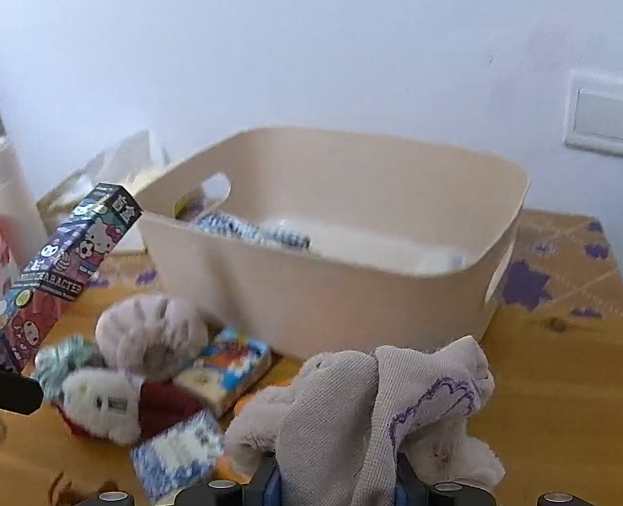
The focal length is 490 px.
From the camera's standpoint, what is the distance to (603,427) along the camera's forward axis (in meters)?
0.267

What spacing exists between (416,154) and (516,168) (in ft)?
0.320

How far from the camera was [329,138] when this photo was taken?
473 mm

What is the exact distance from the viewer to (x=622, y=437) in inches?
10.11

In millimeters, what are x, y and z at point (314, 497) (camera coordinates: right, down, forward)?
(1, 56, 104)

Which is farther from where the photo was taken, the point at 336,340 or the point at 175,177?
the point at 175,177

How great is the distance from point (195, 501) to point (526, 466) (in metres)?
0.248

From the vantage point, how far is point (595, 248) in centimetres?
43.2

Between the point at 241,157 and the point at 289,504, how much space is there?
41.4 centimetres

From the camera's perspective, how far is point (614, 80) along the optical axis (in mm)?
399

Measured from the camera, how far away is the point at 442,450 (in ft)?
0.391

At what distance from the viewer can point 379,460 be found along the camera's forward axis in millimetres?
102

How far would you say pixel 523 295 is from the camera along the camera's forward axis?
0.391 metres

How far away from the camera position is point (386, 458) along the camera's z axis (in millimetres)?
102

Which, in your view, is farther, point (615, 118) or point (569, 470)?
point (615, 118)

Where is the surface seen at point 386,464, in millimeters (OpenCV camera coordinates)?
(17, 47, 102)

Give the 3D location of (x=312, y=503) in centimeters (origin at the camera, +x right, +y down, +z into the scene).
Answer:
(0.0, 5.8, 10.3)

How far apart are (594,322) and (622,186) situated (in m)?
0.197

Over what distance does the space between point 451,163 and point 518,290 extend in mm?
124

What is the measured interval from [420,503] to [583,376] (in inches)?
10.96
